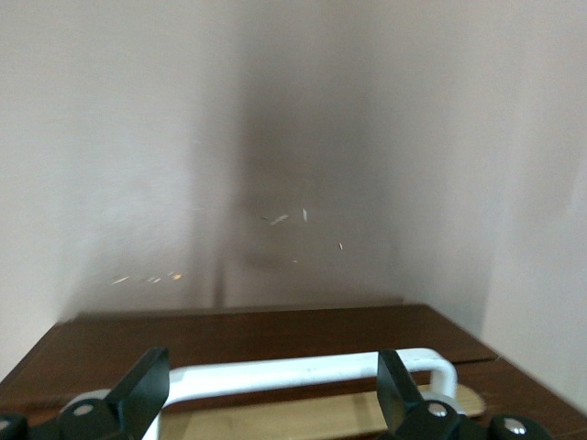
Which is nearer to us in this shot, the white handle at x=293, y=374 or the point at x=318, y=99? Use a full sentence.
For the white handle at x=293, y=374 versus the point at x=318, y=99, closer to the camera is the white handle at x=293, y=374.

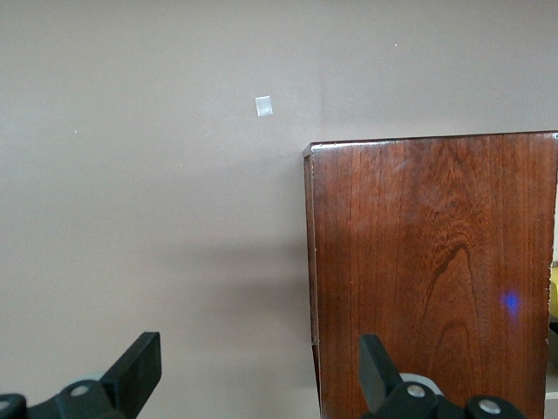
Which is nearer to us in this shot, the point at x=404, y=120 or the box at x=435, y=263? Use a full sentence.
For the point at x=404, y=120 versus the box at x=435, y=263, closer to the camera is the box at x=435, y=263.

